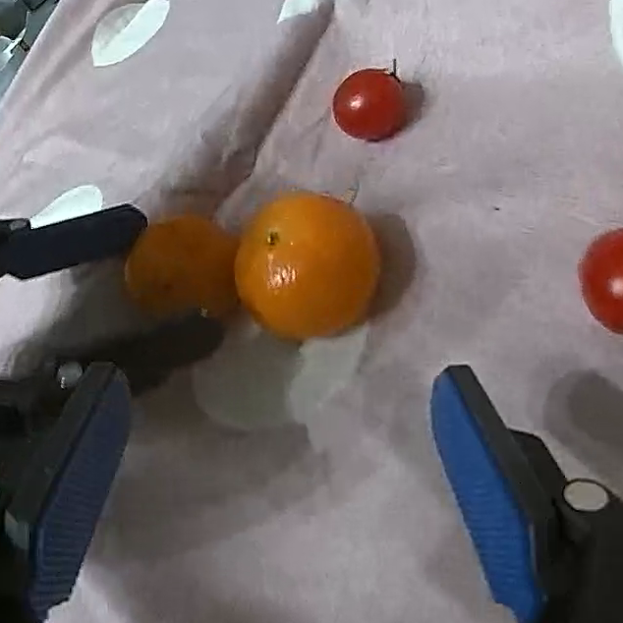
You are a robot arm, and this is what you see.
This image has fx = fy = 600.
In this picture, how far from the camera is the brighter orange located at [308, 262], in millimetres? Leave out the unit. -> 179
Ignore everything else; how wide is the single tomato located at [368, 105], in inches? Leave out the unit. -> 1.2
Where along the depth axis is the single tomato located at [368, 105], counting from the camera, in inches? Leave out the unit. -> 9.1
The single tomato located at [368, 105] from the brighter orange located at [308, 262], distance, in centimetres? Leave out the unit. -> 8.1
